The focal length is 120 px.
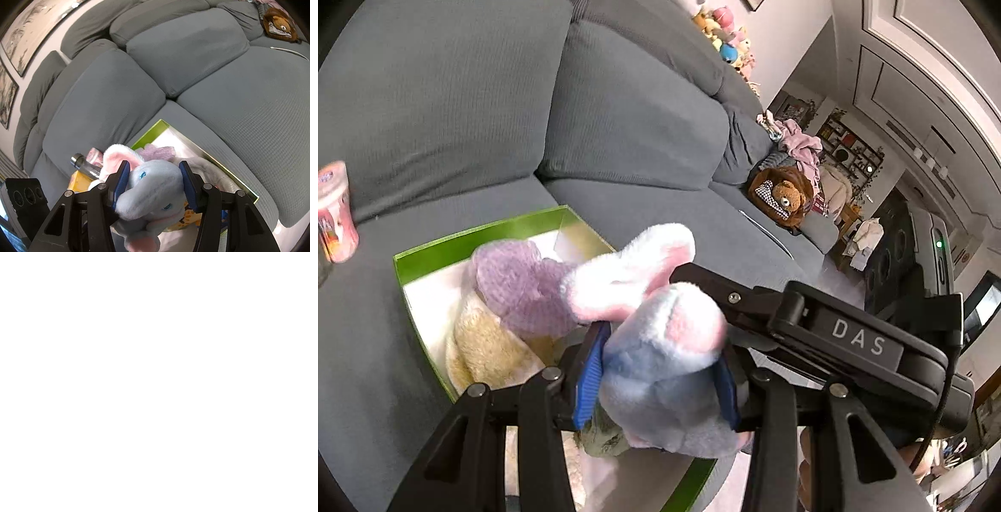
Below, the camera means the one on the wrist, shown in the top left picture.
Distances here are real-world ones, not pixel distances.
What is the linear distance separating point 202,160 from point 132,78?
1.253 ft

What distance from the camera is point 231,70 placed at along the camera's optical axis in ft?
1.223

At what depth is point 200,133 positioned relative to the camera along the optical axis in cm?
30.7

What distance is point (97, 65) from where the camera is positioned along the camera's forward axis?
38.0cm

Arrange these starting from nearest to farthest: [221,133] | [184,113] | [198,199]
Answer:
[198,199]
[221,133]
[184,113]

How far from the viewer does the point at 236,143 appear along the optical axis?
221 mm

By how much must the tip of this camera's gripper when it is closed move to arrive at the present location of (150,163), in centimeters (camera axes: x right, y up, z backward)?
(-0.4, 0.9, 2.7)

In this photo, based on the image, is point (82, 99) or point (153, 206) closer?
point (153, 206)

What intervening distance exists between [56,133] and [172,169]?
0.596 meters

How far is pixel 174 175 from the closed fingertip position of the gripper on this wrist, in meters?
0.039

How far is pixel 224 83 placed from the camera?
354 millimetres

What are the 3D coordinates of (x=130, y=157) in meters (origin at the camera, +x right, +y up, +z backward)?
(-0.026, -0.029, -0.131)

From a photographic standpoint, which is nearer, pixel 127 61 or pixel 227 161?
pixel 227 161

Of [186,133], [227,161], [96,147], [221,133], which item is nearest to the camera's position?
[227,161]

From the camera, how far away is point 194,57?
40.6 centimetres

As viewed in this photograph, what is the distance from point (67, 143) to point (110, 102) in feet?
0.969

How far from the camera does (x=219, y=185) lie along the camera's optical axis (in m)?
0.139

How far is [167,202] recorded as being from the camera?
0.283 feet

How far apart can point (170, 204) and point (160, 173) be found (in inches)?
1.21

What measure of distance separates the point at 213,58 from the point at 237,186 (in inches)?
20.15

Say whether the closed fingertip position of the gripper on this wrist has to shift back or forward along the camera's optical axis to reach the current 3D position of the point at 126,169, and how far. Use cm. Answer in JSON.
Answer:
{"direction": "back", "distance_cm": 2.7}

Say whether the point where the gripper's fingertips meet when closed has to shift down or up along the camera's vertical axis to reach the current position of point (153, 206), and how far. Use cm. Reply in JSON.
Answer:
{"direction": "down", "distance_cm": 2.0}

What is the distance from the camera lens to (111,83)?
401 mm

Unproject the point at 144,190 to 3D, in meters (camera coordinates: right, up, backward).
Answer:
(-0.007, -0.042, -0.078)

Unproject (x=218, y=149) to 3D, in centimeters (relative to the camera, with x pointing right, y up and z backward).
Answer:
(14.9, -4.0, -24.7)

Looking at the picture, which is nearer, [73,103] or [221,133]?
[221,133]

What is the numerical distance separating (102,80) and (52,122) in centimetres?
34.5
